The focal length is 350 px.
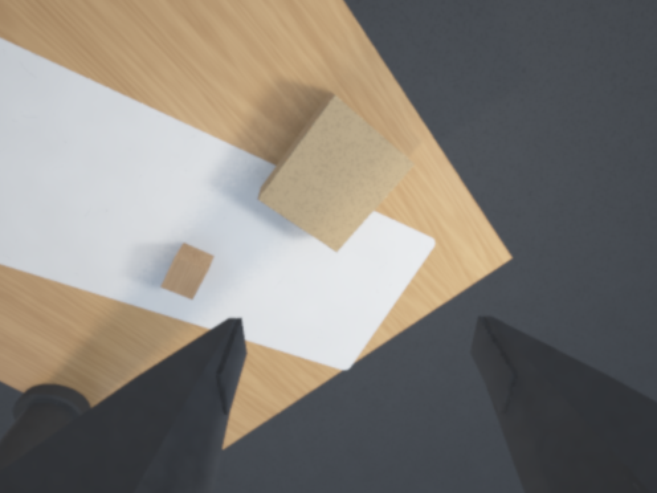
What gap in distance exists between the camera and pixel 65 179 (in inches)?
14.29

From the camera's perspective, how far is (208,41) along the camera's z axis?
31.9cm

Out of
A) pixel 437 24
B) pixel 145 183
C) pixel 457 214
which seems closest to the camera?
pixel 145 183

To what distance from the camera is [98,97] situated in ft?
1.087

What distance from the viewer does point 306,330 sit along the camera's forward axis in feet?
1.579

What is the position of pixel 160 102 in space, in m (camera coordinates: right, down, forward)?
(-0.160, -0.138, 0.338)

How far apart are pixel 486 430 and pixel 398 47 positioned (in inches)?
74.12

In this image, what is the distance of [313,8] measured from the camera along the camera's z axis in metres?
0.314

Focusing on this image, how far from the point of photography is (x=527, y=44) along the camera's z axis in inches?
41.02

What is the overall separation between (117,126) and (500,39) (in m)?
1.100

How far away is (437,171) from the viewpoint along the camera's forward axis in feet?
1.292

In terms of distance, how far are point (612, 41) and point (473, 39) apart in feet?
1.428

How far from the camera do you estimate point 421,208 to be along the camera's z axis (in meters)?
0.413

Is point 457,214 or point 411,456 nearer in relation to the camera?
point 457,214

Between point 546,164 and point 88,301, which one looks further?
point 546,164

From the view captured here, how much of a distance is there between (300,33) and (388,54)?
81.4cm

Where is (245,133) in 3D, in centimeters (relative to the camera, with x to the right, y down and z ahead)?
(-8.4, -11.5, 35.8)

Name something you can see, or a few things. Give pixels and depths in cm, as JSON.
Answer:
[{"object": "block", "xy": [187, 271], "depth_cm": 38.6}, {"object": "box", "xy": [334, 174], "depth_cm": 34.3}]
